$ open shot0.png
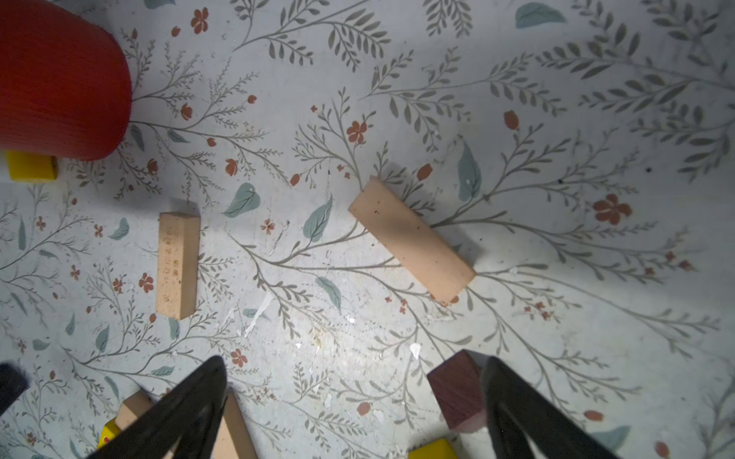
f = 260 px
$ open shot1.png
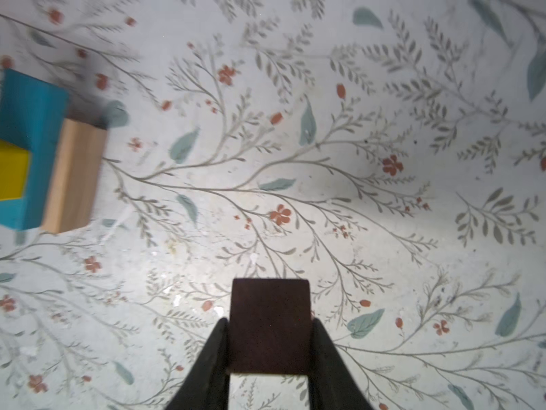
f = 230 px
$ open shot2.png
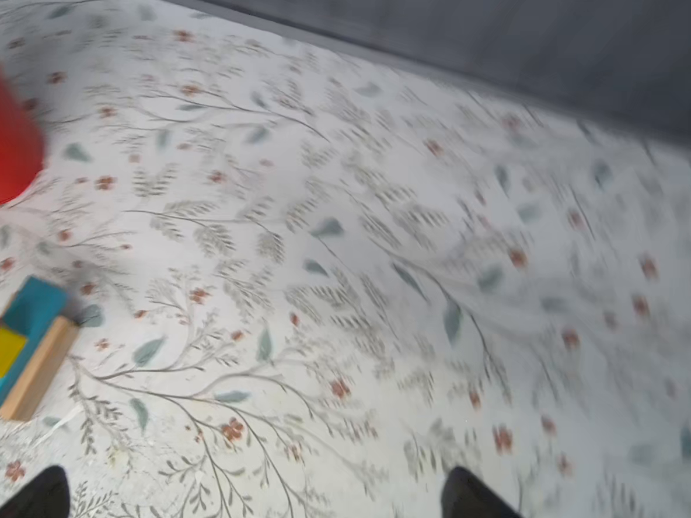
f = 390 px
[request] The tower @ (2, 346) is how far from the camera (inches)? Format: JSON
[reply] {"value_in": 8.5}
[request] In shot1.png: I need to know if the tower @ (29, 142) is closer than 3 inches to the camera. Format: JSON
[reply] {"value": false}
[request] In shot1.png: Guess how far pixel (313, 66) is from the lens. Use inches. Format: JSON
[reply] {"value_in": 6.6}
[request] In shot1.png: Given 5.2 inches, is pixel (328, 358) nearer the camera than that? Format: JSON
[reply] {"value": true}
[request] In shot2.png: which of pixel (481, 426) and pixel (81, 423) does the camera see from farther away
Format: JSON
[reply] {"value": "pixel (481, 426)"}
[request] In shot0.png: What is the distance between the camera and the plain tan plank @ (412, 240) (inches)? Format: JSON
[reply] {"value_in": 5.7}
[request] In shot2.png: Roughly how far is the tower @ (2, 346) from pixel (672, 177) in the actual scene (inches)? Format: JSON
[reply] {"value_in": 24.1}
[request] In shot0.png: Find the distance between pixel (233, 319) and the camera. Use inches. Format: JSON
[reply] {"value_in": 7.9}
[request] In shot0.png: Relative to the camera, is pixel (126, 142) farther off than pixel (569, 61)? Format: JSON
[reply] {"value": true}
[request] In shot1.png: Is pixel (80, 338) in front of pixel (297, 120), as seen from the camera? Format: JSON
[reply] {"value": false}
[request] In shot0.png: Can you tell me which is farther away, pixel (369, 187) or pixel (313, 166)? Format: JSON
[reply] {"value": "pixel (313, 166)"}
